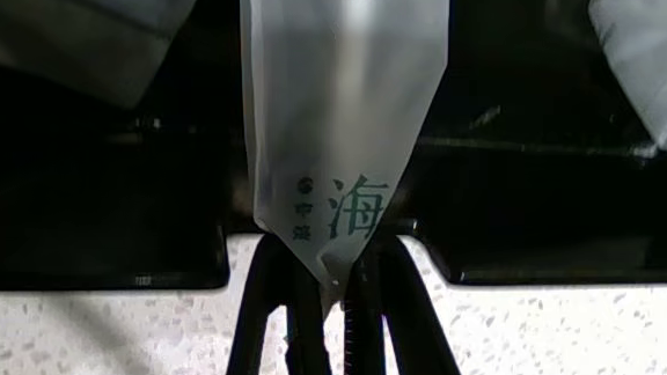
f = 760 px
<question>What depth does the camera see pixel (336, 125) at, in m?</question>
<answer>0.111</answer>
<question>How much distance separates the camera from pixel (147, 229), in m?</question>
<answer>0.132</answer>
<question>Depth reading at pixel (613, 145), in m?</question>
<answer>0.196</answer>
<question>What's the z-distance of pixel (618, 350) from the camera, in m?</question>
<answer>0.270</answer>
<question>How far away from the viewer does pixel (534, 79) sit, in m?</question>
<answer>0.178</answer>
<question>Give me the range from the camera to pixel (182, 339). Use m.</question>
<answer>0.206</answer>
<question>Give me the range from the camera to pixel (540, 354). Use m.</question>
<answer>0.259</answer>
